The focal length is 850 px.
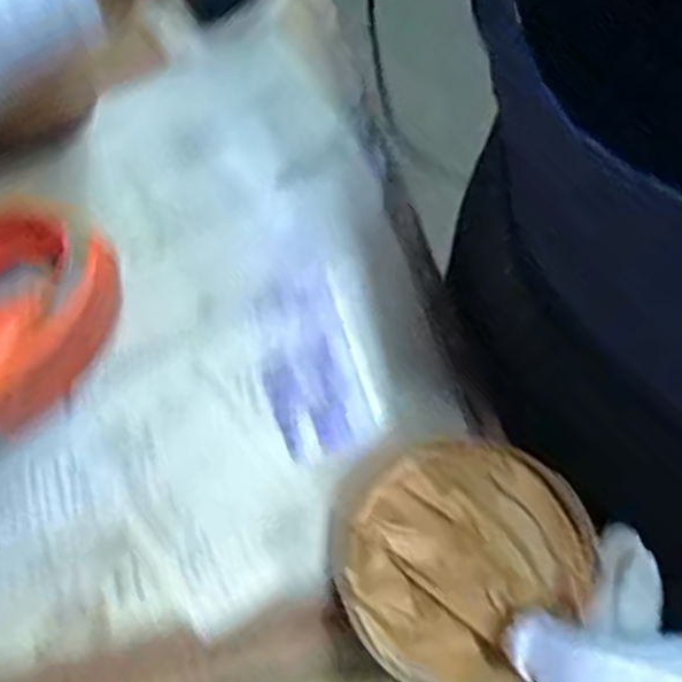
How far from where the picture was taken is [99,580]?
493 millimetres

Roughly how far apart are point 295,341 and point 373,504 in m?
0.203

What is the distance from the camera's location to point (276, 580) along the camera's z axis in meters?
0.484

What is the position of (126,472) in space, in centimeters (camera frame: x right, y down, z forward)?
(-13.0, 7.9, 51.7)

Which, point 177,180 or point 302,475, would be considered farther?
point 177,180

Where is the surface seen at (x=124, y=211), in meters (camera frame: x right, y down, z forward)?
(-0.149, -0.089, 0.576)

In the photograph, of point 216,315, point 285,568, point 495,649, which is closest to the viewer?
point 495,649

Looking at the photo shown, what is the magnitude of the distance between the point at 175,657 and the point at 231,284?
22.9 centimetres

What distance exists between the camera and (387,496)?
360 millimetres

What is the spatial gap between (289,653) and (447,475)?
0.161 m

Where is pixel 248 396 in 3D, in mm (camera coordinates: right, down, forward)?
(-58, 34, 533)

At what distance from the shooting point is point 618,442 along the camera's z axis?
0.591 meters

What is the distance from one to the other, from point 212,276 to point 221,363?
61 millimetres

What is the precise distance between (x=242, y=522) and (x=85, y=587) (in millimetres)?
96

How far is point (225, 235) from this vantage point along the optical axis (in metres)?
0.577

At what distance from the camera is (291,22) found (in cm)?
65.1

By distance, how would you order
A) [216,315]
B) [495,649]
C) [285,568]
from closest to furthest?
1. [495,649]
2. [285,568]
3. [216,315]

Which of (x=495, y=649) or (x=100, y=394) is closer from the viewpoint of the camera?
(x=495, y=649)

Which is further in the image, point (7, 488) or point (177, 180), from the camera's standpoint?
point (177, 180)

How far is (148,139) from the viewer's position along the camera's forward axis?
60.5cm

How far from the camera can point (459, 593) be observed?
385mm

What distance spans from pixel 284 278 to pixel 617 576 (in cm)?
28.1

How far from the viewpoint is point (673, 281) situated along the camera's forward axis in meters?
0.578
